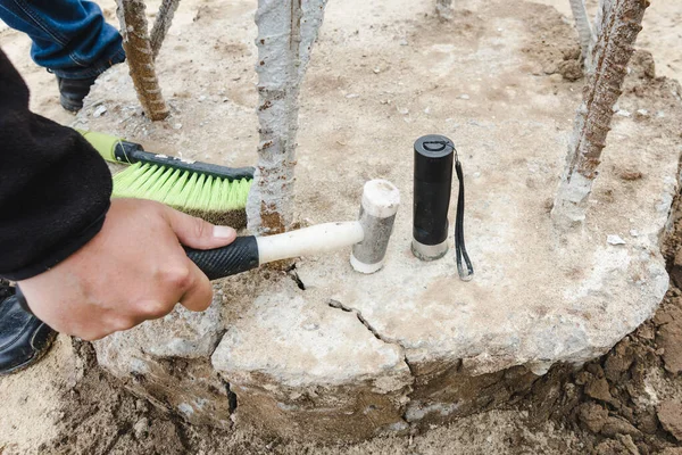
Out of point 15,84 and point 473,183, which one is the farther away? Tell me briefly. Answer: Probably point 473,183.
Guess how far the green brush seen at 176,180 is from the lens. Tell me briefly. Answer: Around 748 millimetres.
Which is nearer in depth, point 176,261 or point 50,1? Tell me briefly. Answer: Point 176,261 is nearer.
